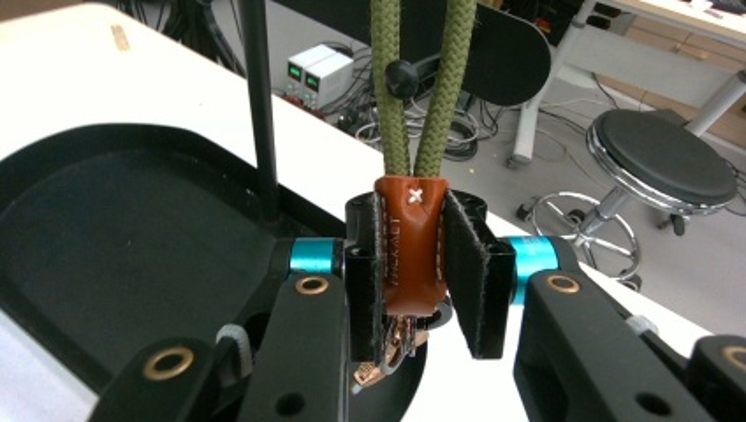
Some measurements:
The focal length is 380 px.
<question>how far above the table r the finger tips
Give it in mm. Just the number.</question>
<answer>141</answer>
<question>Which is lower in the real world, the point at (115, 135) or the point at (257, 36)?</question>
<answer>point at (115, 135)</answer>
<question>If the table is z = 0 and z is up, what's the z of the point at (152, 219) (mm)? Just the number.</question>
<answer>0</answer>
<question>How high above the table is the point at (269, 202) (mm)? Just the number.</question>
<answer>24</answer>
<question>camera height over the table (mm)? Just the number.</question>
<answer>222</answer>
